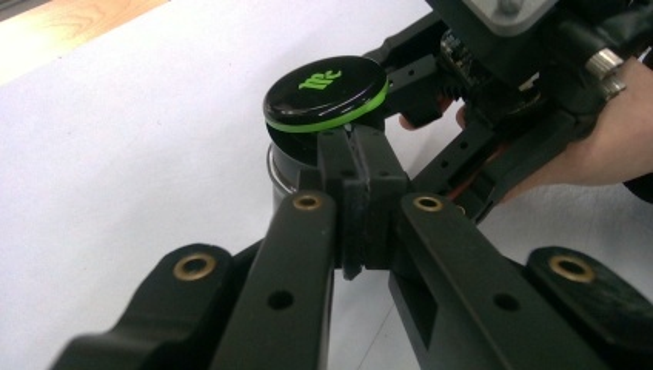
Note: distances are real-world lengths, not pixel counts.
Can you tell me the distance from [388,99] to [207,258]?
11.4cm

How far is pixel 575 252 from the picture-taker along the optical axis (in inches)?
2.55

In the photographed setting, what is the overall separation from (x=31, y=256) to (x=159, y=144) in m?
0.091

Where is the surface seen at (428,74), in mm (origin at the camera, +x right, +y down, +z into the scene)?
(44, -47, 142)

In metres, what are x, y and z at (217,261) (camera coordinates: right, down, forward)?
(-0.021, 0.015, 0.065)

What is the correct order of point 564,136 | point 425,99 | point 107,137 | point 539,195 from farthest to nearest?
point 539,195 > point 107,137 > point 425,99 > point 564,136

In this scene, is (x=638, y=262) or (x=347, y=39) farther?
(x=347, y=39)

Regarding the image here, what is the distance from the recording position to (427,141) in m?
0.252

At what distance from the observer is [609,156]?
0.138m

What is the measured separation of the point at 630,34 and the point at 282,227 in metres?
0.112

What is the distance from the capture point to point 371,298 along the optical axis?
18.6 centimetres

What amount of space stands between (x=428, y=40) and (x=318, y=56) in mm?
153

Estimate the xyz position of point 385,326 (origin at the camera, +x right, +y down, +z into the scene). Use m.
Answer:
(0.033, 0.076, 0.179)

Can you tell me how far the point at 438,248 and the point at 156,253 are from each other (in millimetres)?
167

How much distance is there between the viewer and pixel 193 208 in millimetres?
199

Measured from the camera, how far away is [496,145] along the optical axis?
126 mm

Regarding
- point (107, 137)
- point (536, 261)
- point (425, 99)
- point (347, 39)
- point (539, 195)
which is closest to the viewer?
point (536, 261)

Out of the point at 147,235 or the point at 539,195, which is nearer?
the point at 147,235

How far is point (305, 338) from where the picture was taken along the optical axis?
46 millimetres

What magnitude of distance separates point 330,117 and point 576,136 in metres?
0.091

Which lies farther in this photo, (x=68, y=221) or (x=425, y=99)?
(x=68, y=221)

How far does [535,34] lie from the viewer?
0.097m

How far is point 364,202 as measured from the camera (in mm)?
85
